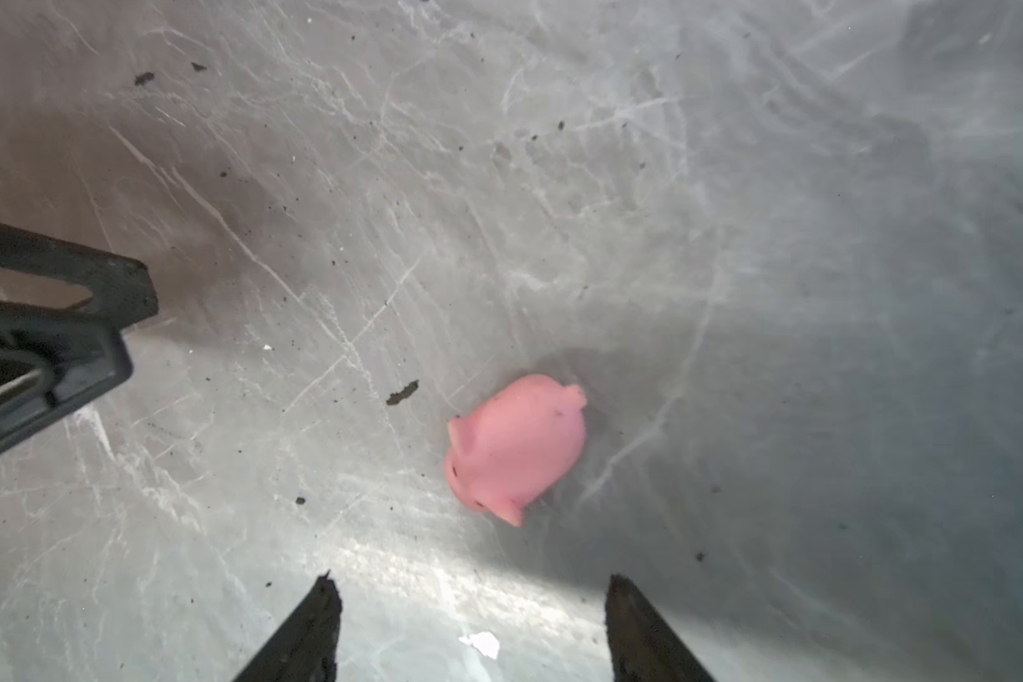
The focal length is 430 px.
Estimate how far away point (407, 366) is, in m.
0.154
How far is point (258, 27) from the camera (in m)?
0.175
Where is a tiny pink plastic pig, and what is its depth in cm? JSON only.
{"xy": [518, 442], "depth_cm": 12.0}
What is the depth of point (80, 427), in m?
0.188
